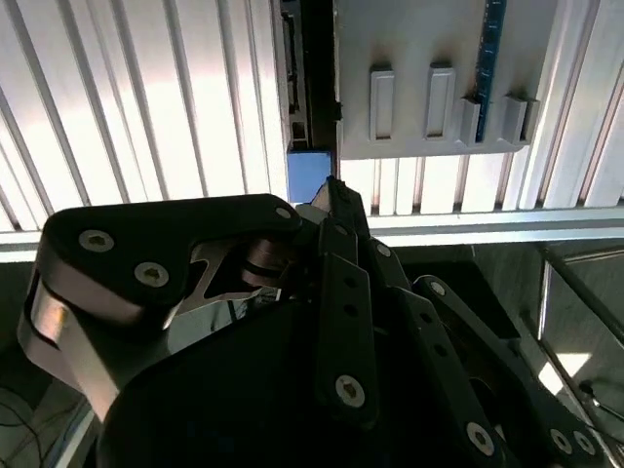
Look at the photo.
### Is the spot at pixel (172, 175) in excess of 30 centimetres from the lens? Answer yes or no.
yes

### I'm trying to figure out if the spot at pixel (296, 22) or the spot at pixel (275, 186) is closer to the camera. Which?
the spot at pixel (296, 22)

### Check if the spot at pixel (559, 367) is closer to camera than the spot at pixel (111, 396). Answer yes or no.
no

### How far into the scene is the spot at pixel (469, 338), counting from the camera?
approximately 10.4 centimetres

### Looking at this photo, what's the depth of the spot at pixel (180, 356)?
approximately 6.5 centimetres

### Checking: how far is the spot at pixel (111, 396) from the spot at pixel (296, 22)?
approximately 14.9 centimetres

